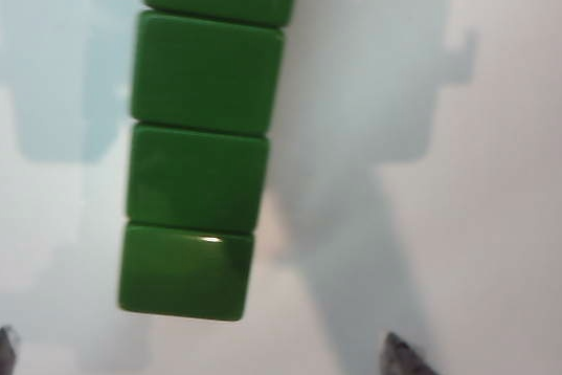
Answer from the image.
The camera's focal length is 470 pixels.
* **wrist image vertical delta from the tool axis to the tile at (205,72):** up: 0.034 metres
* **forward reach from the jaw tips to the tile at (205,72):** 0.071 metres
